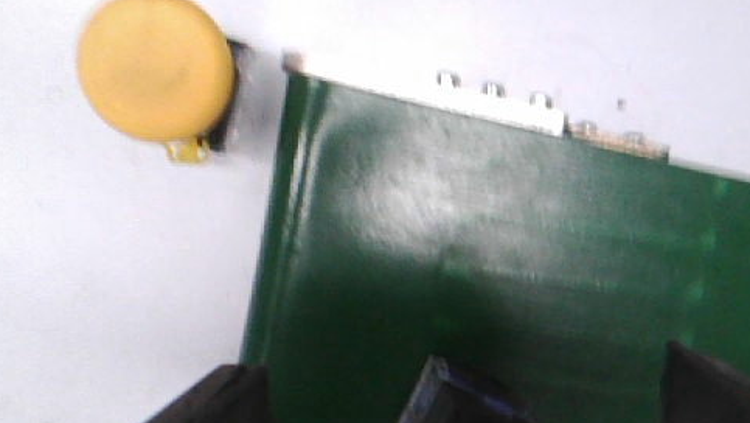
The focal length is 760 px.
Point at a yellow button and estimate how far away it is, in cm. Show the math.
Location: (157, 67)
Endpoints: (78, 65), (232, 65)
Span in pixels = 232 − 78 = 154 px
True span ≈ 3.8 cm
Depth = focal length × true span ÷ span in pixels = 760 × 3.8 ÷ 154 = 18.8 cm
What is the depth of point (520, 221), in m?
0.22
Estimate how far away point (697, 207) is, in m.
0.23
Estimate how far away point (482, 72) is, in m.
0.28
